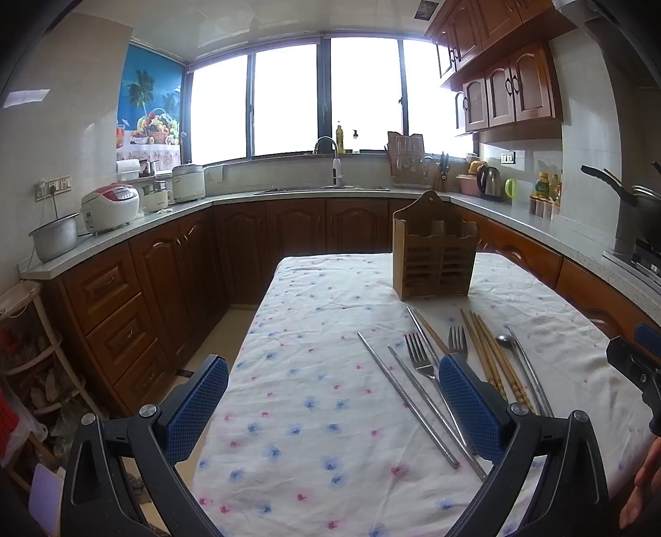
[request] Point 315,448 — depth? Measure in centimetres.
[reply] 19.9 cm.
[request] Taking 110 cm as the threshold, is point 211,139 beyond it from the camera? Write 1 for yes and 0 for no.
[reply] 1
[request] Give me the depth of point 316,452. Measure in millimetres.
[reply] 194 mm.
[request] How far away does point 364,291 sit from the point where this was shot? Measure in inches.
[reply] 19.2 in.
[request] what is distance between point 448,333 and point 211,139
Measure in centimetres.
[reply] 233.3 cm.
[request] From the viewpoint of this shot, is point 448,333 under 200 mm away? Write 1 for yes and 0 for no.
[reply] 0
